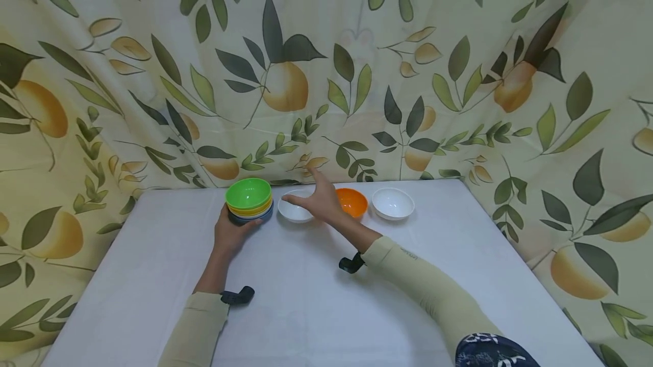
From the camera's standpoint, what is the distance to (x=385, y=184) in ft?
2.563

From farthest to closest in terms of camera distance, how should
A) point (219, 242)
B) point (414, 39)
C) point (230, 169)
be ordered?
point (230, 169)
point (219, 242)
point (414, 39)

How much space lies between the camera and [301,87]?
0.528m

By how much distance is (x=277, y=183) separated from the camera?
724 millimetres

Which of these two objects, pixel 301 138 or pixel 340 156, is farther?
pixel 340 156

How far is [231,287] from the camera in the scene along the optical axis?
517 mm

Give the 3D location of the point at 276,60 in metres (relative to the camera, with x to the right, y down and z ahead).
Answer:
(-0.076, -0.263, 0.467)

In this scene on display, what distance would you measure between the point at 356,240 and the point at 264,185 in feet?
0.908

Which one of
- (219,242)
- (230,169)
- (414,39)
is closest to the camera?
(414,39)

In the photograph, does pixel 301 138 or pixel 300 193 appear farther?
pixel 300 193

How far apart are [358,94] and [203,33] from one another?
317mm

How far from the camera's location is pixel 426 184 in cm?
78.4

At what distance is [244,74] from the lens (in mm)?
470

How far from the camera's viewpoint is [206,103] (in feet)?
1.659

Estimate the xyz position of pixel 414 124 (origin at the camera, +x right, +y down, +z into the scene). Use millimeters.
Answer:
(257, -172, 640)

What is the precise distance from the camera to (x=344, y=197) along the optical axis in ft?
2.208

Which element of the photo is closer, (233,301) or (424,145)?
(233,301)

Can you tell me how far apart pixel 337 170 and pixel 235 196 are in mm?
297

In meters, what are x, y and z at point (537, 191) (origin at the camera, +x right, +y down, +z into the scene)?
(0.502, 0.019, 0.553)

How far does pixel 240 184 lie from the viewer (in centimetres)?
60.5

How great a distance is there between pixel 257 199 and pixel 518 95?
2.179 ft

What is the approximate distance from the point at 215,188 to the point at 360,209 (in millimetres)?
444

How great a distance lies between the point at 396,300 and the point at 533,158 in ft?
1.504
